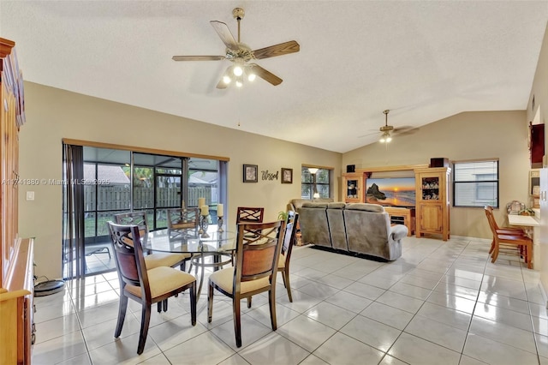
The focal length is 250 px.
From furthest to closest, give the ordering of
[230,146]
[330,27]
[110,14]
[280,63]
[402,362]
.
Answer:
[230,146] > [280,63] > [330,27] > [110,14] > [402,362]

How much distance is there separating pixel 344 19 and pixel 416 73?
1.98 m

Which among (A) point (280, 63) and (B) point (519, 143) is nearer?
(A) point (280, 63)

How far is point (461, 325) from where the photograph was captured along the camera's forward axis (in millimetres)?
2355

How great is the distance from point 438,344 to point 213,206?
4.23m

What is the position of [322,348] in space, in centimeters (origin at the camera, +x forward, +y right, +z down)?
(202, 39, 135)

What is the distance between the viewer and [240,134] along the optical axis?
18.1ft

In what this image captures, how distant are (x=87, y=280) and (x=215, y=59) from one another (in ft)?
11.3

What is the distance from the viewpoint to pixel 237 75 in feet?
8.05

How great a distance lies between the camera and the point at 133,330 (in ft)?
7.52

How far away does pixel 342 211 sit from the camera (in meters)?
4.61

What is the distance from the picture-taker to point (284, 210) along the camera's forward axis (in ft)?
21.8

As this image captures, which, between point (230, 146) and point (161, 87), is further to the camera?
point (230, 146)

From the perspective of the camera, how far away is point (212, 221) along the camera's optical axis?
5406 millimetres

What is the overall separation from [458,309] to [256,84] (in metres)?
3.83

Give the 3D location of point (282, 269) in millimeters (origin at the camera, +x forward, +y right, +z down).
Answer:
(2736, 89, 956)

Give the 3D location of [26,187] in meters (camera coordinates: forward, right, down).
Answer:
(3.13, -3.11, 0.06)

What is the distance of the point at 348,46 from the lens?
310 centimetres

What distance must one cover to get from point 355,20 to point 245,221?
3.11 meters

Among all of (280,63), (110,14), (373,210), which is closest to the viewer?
(110,14)

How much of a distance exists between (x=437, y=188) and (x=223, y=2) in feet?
21.0

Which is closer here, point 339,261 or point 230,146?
point 339,261

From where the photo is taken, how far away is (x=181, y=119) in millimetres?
4582
